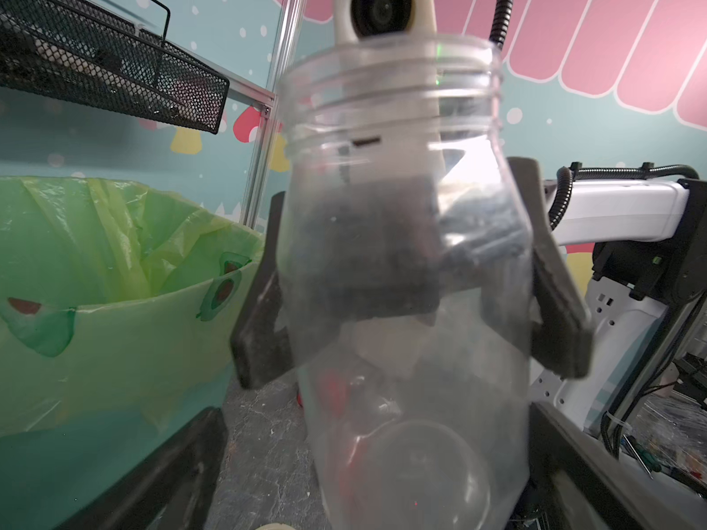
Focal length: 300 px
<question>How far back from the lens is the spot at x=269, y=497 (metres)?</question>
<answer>~0.358 metres</answer>
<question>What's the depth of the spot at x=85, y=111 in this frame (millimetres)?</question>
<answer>~491 millimetres</answer>
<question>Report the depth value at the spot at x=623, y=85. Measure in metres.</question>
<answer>~0.555 metres</answer>
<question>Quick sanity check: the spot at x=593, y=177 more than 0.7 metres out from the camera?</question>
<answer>No</answer>
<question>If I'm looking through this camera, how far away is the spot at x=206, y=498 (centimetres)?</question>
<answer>~9.1 centimetres</answer>
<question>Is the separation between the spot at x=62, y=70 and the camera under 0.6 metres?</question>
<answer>Yes</answer>
